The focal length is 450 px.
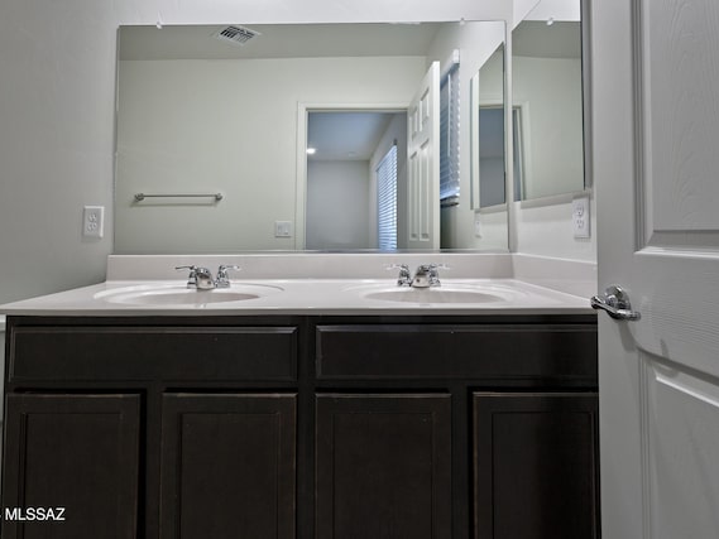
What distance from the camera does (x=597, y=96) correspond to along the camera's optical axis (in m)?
0.87

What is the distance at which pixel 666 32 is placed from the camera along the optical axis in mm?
676

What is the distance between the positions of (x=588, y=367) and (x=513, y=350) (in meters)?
0.18

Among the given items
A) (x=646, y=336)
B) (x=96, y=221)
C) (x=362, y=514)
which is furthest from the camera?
(x=96, y=221)

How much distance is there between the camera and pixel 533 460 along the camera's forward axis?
1.02 m

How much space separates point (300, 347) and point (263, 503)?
0.36 m

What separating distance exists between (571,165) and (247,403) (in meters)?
1.10

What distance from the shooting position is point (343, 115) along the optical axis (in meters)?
1.70

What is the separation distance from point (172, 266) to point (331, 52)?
1010 millimetres

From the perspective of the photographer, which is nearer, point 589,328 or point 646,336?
point 646,336

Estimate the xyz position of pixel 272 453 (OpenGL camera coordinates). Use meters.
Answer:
(-0.20, -0.42, -1.02)

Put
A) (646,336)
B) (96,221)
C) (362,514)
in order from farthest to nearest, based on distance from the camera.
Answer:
(96,221)
(362,514)
(646,336)

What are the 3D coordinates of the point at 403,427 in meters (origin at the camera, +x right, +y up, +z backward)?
(0.10, -0.36, -1.03)

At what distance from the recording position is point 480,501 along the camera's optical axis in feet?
3.32

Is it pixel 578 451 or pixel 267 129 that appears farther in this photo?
pixel 267 129

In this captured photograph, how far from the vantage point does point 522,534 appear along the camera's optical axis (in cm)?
101

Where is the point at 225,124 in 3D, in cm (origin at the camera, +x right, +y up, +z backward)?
(-51, 55, -170)

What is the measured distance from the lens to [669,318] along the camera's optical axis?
0.68m

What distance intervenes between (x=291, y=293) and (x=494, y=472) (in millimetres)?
707

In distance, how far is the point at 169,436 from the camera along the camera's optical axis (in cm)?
102

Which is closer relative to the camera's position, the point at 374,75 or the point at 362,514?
the point at 362,514

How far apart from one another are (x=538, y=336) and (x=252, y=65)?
55.7 inches

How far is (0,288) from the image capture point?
1562mm
